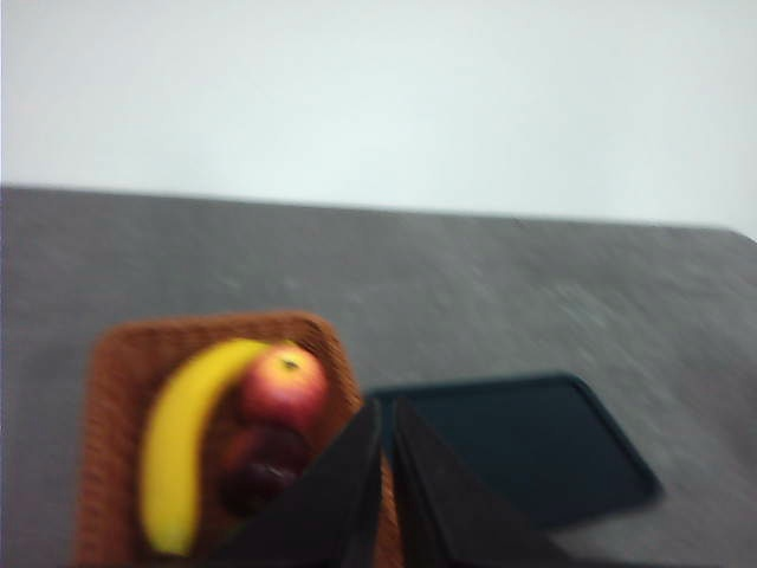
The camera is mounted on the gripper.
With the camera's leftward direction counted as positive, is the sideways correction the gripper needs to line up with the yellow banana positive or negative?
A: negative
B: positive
B: positive
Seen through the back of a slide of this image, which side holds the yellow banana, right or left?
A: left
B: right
B: right
